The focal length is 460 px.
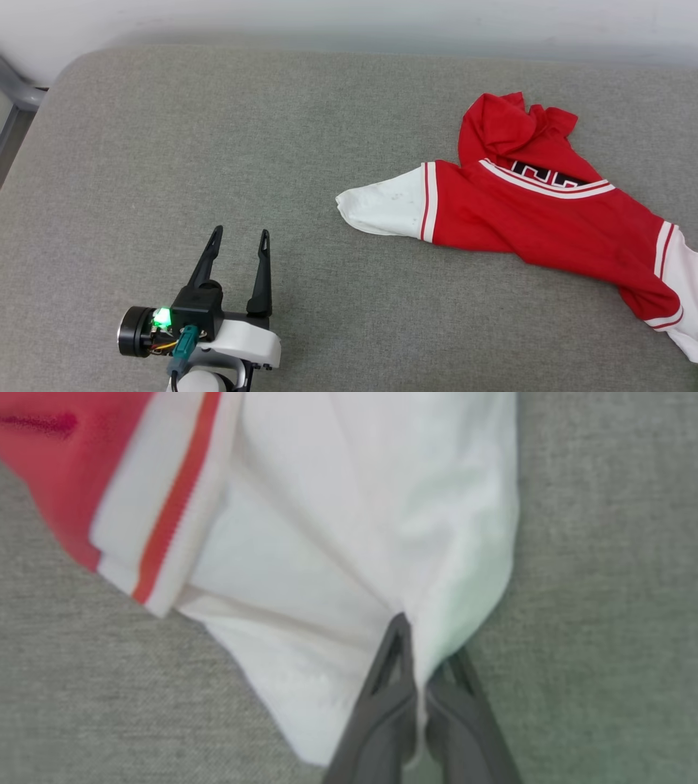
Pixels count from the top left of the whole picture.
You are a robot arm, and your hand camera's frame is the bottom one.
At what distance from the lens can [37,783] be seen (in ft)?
0.39

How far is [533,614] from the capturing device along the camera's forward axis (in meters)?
0.10

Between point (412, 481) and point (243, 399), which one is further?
point (243, 399)

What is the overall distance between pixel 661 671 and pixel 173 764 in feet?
0.38

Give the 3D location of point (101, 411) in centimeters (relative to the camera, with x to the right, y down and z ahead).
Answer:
(-5.7, -4.1, 11.6)

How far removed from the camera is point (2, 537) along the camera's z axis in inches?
5.01

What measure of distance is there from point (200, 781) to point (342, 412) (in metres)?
0.09

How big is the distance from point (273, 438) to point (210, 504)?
0.02 meters

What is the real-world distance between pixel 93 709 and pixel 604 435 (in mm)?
137

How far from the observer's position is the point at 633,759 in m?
0.10

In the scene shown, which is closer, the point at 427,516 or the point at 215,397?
the point at 427,516

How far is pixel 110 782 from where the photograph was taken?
11.5cm

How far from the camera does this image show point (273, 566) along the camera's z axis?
113 mm

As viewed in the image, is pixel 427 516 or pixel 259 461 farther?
pixel 259 461

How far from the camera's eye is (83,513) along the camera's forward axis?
118 millimetres

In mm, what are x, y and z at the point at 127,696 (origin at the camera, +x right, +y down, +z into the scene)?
(-52, 26, 116)

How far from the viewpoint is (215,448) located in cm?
11.6

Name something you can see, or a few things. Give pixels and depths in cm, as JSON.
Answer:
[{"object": "white sleeve", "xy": [373, 473], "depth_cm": 10.3}]
